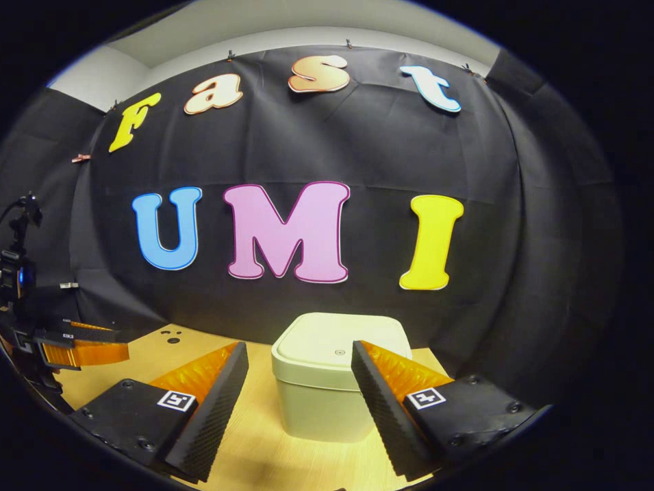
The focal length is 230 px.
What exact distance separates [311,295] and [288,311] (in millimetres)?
98

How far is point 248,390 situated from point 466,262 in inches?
28.60

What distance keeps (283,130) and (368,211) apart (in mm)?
337

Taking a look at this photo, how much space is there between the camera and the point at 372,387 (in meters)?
0.09

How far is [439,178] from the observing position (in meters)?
0.52

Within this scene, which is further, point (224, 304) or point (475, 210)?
point (224, 304)

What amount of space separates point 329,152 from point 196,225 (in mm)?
442

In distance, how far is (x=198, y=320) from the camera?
2.178 feet

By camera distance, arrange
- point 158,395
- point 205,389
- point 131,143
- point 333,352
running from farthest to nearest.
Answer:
point 131,143 → point 333,352 → point 205,389 → point 158,395

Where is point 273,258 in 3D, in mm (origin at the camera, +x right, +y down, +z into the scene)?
(-144, 39, 581)

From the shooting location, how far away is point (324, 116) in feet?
1.66

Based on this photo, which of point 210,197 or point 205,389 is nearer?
point 205,389

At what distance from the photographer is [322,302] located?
24.22 inches

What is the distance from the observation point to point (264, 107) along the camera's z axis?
500mm

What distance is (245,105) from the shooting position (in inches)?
19.57

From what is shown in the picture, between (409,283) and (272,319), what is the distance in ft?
1.42

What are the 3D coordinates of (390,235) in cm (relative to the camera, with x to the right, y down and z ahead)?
(16.7, -3.0, 55.5)

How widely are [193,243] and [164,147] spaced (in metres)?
0.39

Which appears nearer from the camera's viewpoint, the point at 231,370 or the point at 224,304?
the point at 231,370

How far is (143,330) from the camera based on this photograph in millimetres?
598

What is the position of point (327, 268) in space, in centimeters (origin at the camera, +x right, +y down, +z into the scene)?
(0.3, 6.9, 58.3)

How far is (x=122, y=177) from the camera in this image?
1.617 feet

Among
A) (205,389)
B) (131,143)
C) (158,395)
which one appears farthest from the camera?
(131,143)
